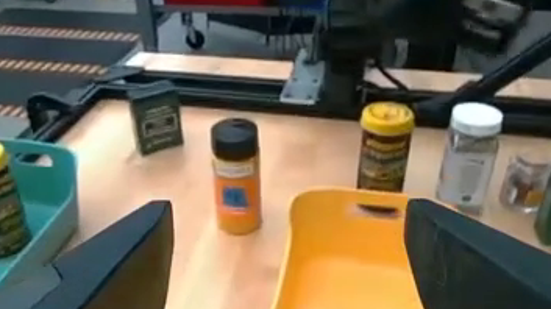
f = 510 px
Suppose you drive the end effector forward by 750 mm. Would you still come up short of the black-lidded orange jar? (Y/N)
N.

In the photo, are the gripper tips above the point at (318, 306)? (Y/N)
Y.

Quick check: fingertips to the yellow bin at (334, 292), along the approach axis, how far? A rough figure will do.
273 mm.

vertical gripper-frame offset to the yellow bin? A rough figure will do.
Down 220 mm.

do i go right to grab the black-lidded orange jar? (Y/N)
N.

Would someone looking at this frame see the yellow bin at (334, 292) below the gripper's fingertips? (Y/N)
Y.

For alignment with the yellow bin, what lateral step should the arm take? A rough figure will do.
Right 75 mm.

